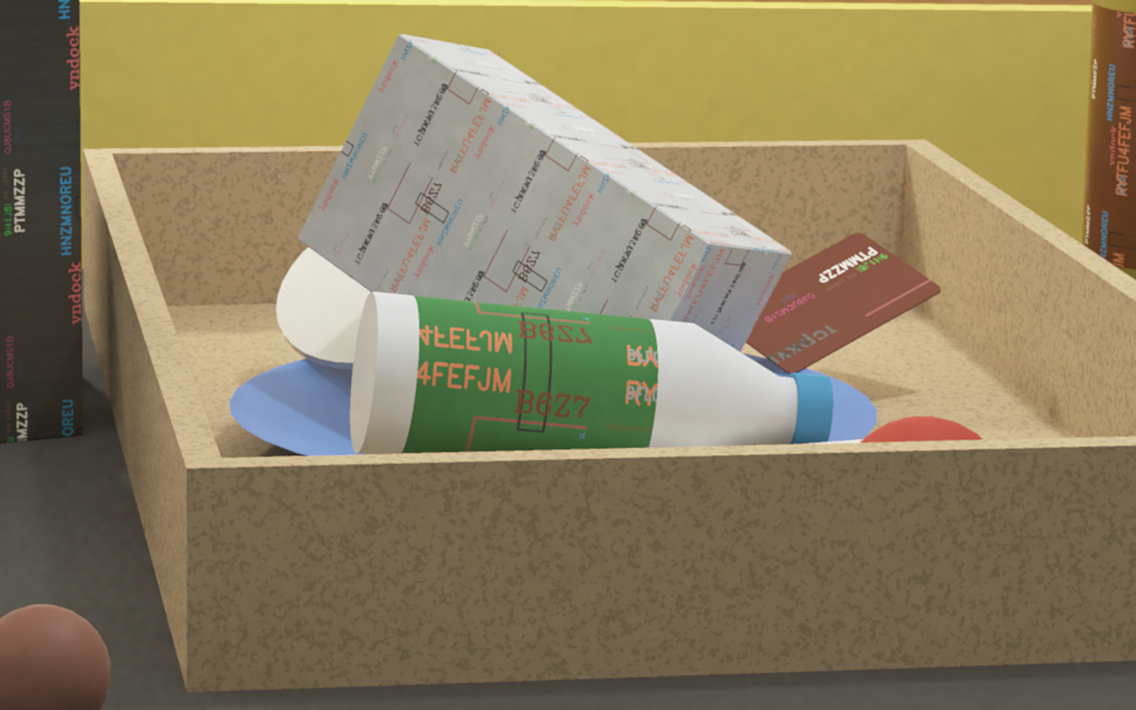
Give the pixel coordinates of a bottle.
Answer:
(562, 382)

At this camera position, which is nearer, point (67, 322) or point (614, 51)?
point (67, 322)

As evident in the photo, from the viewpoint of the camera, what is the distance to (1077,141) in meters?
2.091

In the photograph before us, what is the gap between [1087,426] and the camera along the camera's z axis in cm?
166.6

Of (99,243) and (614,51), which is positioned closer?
(99,243)

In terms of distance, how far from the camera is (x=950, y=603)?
137.1 cm

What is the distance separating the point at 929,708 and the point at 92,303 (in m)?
0.623

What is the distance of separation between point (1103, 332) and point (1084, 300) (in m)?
0.029

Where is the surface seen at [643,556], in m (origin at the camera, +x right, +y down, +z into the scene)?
(0.025, 0.066, 1.349)

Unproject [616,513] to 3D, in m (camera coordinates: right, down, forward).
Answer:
(0.016, 0.052, 1.344)

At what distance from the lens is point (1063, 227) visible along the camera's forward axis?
6.892ft

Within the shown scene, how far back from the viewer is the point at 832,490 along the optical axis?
1355mm

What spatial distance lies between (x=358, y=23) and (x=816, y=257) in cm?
38.5

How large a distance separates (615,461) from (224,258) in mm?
595

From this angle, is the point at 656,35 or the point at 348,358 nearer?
the point at 348,358

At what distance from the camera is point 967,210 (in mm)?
1841

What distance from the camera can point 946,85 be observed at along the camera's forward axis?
208.1 centimetres

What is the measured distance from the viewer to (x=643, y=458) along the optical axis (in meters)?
1.341
